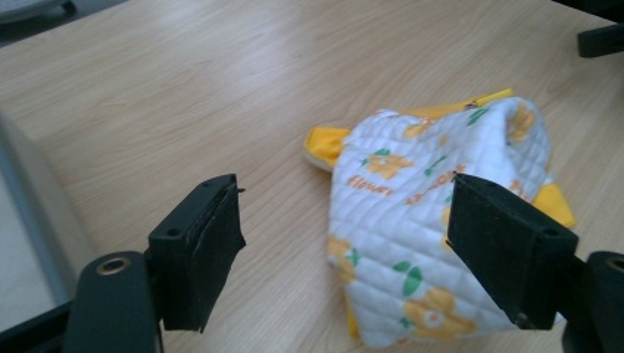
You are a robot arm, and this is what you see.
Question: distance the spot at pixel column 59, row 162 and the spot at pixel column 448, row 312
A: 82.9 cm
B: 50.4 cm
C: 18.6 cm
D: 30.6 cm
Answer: D

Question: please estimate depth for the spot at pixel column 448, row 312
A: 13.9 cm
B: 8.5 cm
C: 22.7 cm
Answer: A

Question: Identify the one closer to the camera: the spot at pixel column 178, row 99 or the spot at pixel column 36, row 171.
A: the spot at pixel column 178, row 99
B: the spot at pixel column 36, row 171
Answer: B

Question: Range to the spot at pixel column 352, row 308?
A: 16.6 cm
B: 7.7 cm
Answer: A

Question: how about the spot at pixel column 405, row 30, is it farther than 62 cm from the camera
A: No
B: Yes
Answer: A

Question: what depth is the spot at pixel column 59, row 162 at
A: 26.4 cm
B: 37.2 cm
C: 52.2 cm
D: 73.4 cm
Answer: A

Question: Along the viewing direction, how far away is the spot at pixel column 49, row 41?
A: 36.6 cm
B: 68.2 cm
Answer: A

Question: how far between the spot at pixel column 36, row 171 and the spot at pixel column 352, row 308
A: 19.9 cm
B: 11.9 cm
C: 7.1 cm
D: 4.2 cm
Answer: A

